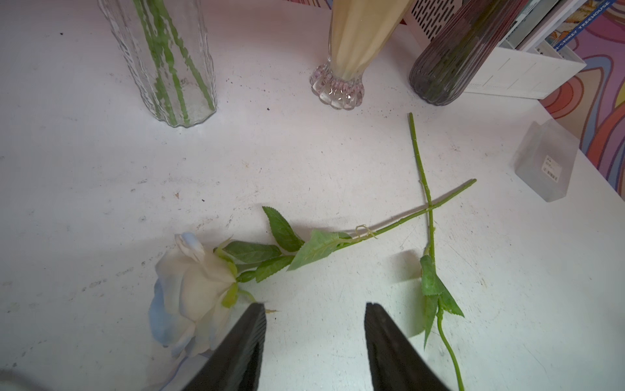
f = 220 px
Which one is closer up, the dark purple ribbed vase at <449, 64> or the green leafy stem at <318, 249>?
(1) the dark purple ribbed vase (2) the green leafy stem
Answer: 2
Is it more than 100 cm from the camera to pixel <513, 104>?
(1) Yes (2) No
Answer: 2
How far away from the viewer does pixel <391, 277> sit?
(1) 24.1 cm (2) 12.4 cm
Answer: 1
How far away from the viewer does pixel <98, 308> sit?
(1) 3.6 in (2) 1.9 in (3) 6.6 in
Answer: 3
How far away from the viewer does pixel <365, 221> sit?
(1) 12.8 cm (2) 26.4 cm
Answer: 2
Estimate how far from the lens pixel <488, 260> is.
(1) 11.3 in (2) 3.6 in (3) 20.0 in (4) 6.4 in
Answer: 1
